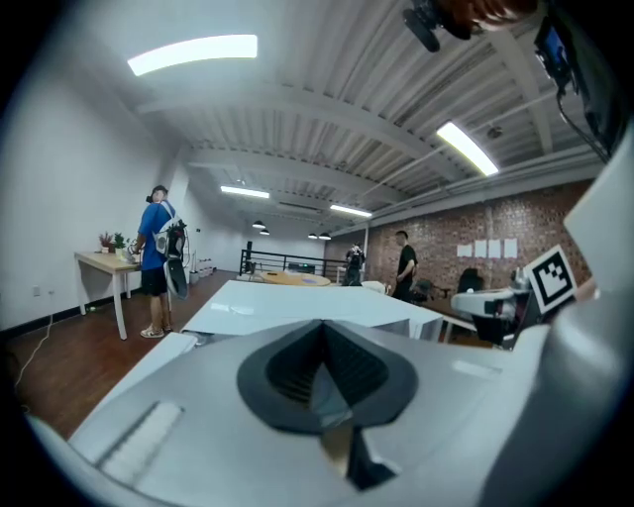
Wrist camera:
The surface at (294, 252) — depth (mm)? 4930 millimeters
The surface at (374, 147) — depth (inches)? 79.2 inches
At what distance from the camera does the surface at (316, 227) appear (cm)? 511.6 centimeters
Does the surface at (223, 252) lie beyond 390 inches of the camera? No
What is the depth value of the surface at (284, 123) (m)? 1.714 meters
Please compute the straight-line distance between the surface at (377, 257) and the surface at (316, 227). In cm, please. 228.7 centimeters
